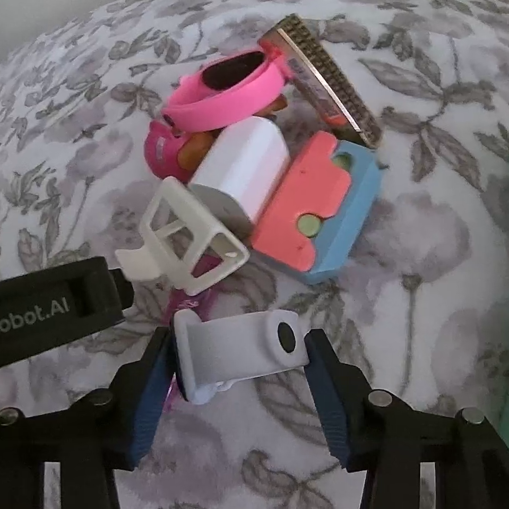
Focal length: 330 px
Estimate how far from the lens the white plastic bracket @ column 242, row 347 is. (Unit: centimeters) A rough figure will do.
9 cm.
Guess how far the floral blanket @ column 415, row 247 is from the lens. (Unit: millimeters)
136 mm.
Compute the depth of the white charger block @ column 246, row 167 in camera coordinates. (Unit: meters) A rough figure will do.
0.13 m.
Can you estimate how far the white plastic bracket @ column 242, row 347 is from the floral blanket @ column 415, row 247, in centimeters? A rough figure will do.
10 cm.
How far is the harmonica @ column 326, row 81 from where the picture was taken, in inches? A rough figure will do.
5 in.
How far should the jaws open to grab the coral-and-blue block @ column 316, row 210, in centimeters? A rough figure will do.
4 cm.
